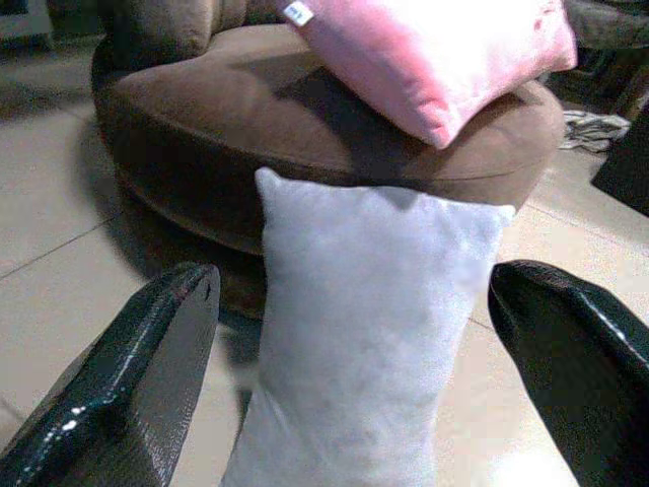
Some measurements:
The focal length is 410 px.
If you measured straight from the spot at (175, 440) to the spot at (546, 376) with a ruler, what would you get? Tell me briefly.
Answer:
About 0.07 metres apart.
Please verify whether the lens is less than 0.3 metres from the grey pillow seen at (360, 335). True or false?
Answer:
false
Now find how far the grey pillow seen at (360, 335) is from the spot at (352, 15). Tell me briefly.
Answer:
About 0.31 metres.
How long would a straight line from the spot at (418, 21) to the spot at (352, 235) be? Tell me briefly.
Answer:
0.21 metres
